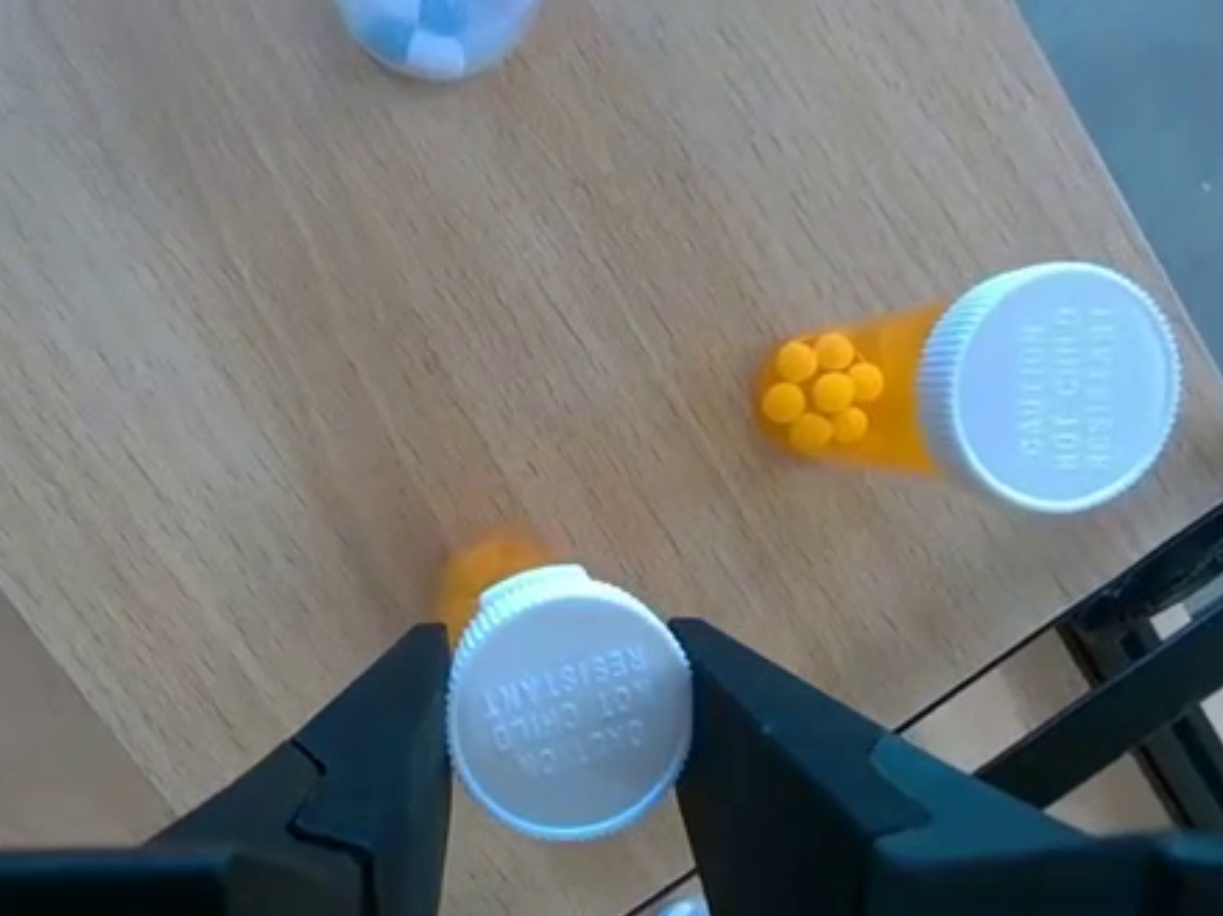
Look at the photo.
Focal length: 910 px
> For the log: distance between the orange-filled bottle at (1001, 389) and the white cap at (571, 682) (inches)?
about 2.1 inches
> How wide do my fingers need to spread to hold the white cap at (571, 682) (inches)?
about 1.0 inches
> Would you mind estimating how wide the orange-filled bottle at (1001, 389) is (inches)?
about 0.8 inches
